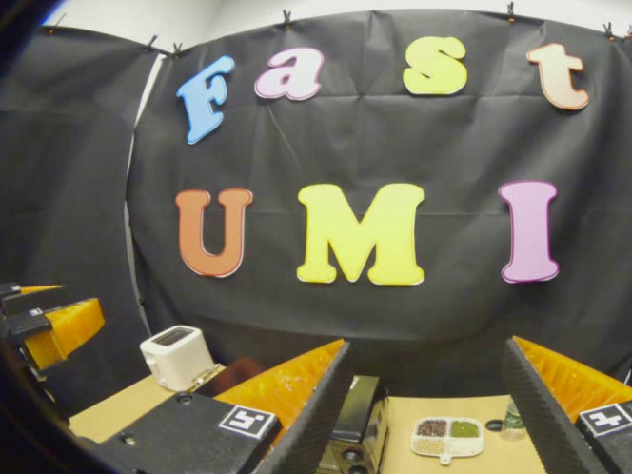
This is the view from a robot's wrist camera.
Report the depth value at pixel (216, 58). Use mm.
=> Roughly 919mm
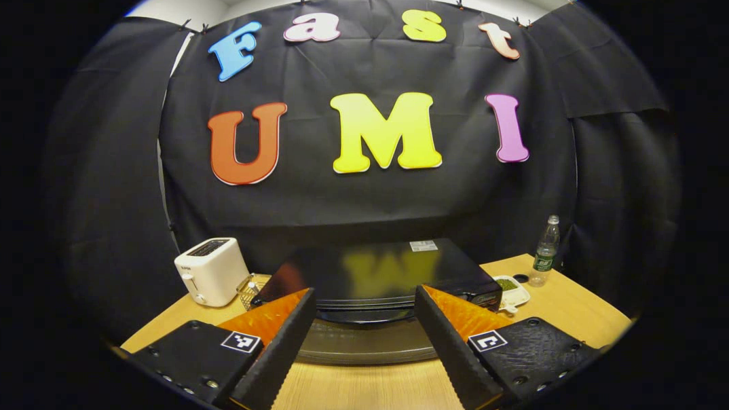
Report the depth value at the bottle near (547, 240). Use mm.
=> Roughly 343mm
